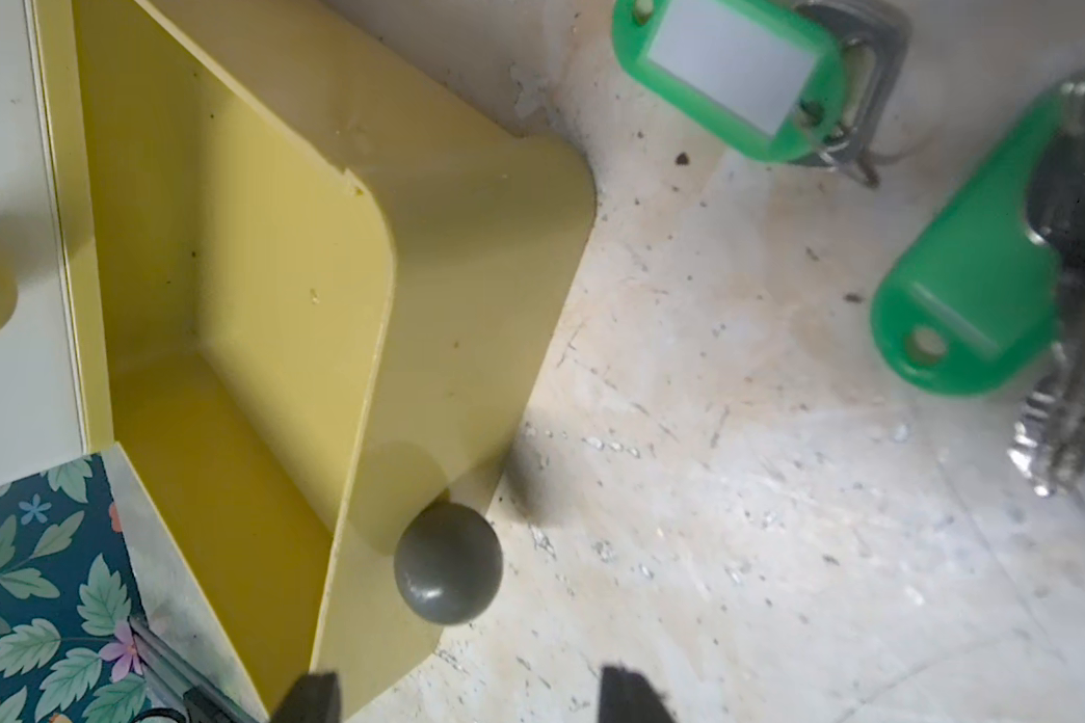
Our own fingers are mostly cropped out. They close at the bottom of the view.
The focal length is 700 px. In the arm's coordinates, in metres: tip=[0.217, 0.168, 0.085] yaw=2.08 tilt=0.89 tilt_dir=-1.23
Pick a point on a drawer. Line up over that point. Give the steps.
Drawer: at (263, 270)
Where the gripper would land: (756, 495)
Gap right in the image ≈ -0.204 m
Gap up in the image ≈ 0.002 m
Image right, in the arm's axes = (cos(yaw), sin(yaw)) = (cos(2.08), sin(2.08)) = (-0.487, 0.873)
Image up, in the arm's axes = (-sin(yaw), cos(yaw)) = (-0.873, -0.487)
Move = gap right * image right + gap up * image up = -0.204 * (-0.487, 0.873) + 0.002 * (-0.873, -0.487) = (0.098, -0.179) m
Goal = tip + move = (0.217, 0.168) + (0.098, -0.179) = (0.315, -0.011) m
Distance to move = sqrt(0.098^2 + (-0.179)^2) = 0.204 m
Lined up before the move (within 0.02 m)? 0.204 >= 0.02, so no
